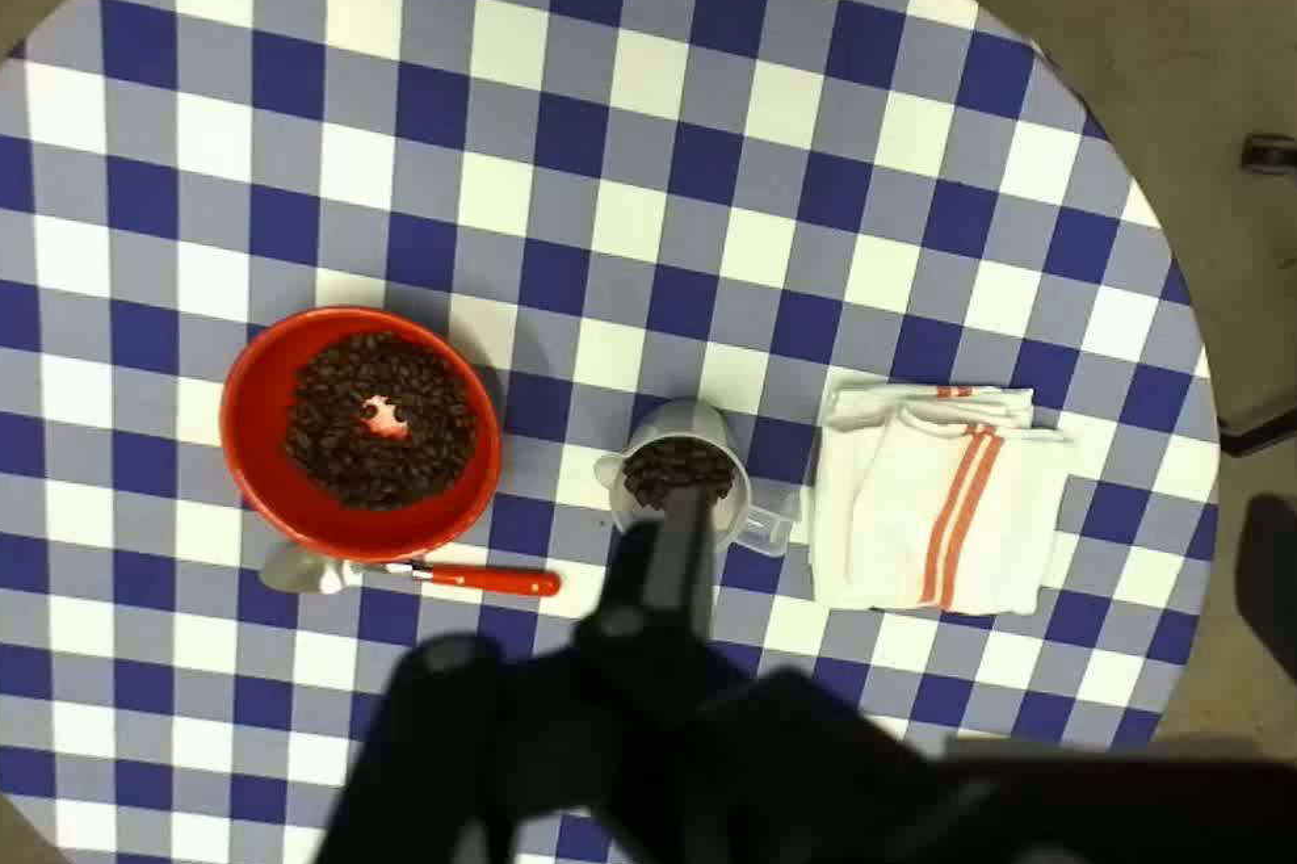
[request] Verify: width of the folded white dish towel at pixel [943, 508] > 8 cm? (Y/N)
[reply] Y.
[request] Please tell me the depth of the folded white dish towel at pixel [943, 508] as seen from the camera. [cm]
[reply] The folded white dish towel at pixel [943, 508] sits about 65.3 cm away.
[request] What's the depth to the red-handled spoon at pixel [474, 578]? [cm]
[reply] 65.9 cm or so.
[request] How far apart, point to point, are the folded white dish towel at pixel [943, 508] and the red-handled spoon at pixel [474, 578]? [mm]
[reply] Roughly 323 mm in a straight line.
